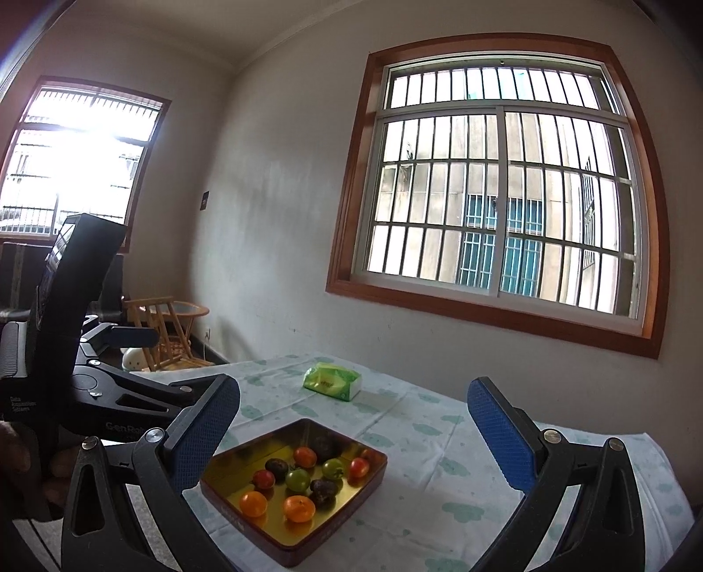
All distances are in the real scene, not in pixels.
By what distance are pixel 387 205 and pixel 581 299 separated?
3.663ft

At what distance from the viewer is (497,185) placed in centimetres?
109.1

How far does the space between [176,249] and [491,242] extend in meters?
2.89

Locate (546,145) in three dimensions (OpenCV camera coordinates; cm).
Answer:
(95.4, -74.8, 91.0)

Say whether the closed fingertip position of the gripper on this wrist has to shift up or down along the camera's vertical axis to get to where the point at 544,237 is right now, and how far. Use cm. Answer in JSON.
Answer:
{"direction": "up", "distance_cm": 30.4}

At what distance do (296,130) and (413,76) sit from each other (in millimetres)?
894

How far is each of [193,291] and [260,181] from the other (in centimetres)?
133.0

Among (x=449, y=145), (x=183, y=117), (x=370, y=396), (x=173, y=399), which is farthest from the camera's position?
(x=183, y=117)

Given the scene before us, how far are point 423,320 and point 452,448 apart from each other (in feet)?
2.13

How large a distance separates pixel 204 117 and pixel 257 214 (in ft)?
6.46

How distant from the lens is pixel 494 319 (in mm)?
915

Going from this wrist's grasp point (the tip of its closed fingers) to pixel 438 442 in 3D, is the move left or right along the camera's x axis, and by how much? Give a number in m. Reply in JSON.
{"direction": "right", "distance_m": 0.184}

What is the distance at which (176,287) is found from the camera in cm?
251.1

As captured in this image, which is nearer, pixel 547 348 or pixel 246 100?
pixel 547 348

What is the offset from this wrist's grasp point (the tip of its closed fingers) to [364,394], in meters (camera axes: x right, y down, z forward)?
(0.033, 0.232, 0.590)

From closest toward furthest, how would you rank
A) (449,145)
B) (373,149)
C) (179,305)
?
(449,145)
(373,149)
(179,305)

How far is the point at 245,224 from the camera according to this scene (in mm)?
1849

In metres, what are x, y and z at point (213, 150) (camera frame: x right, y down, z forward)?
(-1.544, -1.637, 2.399)

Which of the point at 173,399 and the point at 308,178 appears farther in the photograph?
the point at 308,178

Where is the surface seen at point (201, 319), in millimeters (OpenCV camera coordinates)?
(-1386, 194, 2222)

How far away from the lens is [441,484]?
1.202 ft

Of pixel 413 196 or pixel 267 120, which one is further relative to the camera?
pixel 267 120

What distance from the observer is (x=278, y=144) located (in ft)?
5.61

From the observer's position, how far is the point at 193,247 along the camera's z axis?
2.39m

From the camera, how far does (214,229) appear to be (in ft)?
7.05

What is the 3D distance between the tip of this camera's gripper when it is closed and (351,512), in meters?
0.29

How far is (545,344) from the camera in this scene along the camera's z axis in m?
0.80
